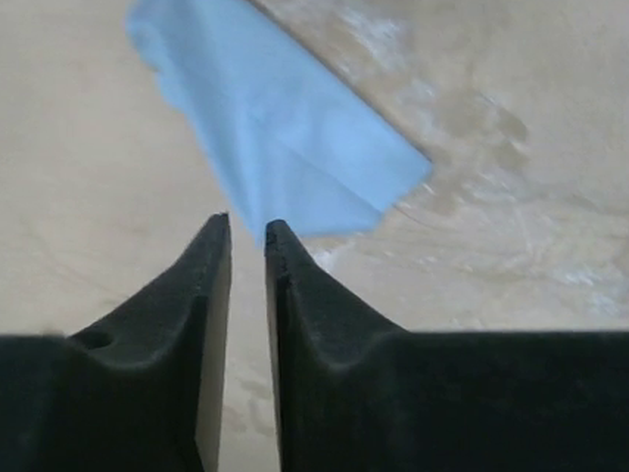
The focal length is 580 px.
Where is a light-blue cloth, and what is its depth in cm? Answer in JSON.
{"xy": [299, 152], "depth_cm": 23.6}
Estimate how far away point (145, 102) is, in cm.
26.1
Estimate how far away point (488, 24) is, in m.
0.20
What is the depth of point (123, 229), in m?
0.29
